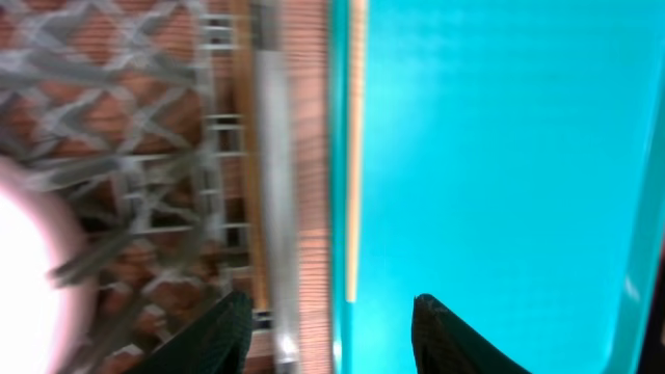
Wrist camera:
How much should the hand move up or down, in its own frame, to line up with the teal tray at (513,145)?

20 mm down

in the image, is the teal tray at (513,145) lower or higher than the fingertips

higher

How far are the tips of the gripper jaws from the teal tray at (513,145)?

roughly 250 mm

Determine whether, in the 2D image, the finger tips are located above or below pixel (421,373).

above

